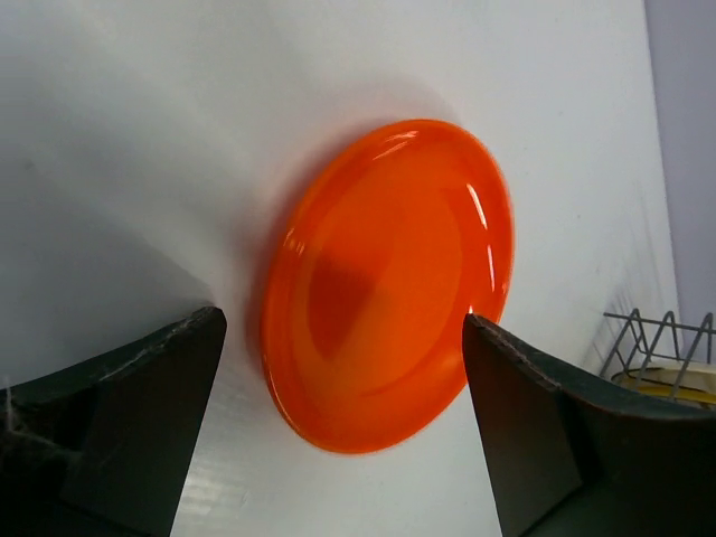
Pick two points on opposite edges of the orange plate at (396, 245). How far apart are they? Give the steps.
Real size ≈ 14.6 cm
Opposite edges: (306, 439), (465, 131)
Apparent size = √((465 - 306)² + (439 - 131)²) = 347 px
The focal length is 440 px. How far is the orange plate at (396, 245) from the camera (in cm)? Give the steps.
Distance = focal length · real size / apparent size = 440 · 14.6 / 347 = 18.5 cm
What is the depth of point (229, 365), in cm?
16.0
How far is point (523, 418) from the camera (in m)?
0.094
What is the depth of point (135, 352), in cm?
10.2
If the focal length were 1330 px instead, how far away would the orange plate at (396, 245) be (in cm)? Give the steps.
Distance = focal length · real size / apparent size = 1330 · 14.6 / 347 = 56.0 cm
